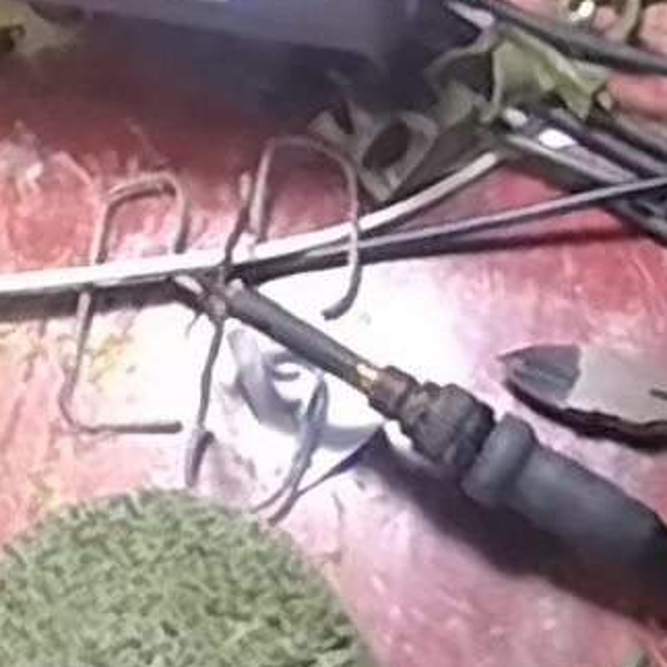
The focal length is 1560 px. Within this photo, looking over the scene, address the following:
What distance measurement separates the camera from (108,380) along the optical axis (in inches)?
16.98

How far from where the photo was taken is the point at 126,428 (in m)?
0.43

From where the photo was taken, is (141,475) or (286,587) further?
(141,475)

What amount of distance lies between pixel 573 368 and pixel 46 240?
6.10 inches

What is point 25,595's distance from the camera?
0.36 metres

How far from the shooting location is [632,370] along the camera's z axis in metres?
0.42

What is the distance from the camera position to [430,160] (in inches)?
17.51

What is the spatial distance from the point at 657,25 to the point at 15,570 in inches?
9.92

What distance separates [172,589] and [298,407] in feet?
0.26

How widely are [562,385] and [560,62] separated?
3.72 inches

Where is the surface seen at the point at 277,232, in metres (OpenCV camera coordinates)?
(-0.016, -0.029, 0.453)

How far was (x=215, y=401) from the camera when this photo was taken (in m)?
0.42

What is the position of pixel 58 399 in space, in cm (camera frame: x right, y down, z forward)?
(-7.7, 1.8, 43.1)

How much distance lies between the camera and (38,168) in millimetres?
463

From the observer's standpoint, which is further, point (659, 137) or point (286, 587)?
point (659, 137)

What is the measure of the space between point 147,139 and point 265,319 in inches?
3.59

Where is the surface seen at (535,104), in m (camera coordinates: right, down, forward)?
(0.058, -0.066, 0.453)

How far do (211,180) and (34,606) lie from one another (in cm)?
14.8

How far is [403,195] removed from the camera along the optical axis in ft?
1.47

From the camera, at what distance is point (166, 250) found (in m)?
0.44
